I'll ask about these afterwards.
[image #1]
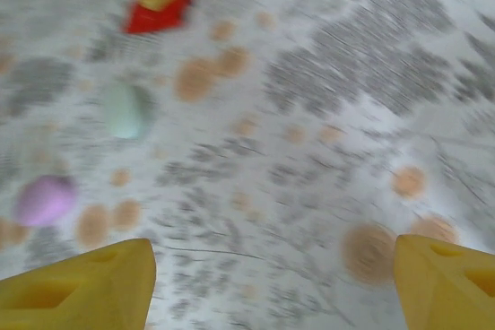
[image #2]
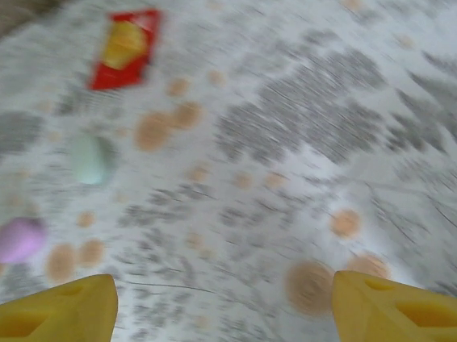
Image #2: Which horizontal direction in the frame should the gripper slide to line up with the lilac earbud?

Left.

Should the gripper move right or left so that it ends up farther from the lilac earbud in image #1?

Right.

